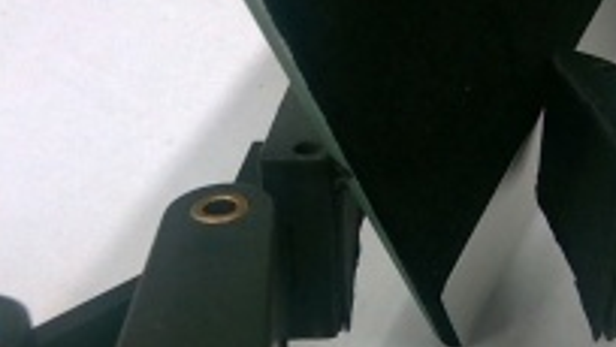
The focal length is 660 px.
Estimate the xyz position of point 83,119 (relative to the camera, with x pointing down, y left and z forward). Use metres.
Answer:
(-0.014, 0.054, 0.169)

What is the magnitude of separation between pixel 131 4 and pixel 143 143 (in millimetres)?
48

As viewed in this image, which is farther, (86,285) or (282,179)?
(86,285)

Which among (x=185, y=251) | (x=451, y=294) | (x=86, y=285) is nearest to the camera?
(x=185, y=251)

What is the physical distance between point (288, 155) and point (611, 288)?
0.142ft

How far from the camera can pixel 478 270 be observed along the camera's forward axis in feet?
0.401

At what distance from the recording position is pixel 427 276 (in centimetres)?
9.5

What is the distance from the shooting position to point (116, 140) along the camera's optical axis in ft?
0.536

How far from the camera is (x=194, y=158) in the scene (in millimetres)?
154

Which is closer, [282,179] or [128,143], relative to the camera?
[282,179]

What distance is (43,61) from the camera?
0.602ft

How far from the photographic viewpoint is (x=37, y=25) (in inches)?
7.54

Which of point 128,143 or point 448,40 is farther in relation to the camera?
point 128,143

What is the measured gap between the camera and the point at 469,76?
0.289 feet

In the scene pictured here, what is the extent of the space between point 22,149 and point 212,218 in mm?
110

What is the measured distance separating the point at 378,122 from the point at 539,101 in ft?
0.123

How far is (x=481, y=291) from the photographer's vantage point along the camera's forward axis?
120 millimetres

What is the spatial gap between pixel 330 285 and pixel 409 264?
1.2 centimetres

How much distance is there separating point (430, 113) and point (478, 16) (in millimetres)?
15

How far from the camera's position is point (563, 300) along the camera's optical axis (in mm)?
115

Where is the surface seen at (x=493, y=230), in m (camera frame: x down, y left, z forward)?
(0.011, -0.036, 0.125)

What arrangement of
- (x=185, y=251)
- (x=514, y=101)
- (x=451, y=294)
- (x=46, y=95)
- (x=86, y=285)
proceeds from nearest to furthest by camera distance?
(x=185, y=251), (x=514, y=101), (x=451, y=294), (x=86, y=285), (x=46, y=95)

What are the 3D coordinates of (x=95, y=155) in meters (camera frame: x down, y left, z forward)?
(-0.005, 0.049, 0.163)
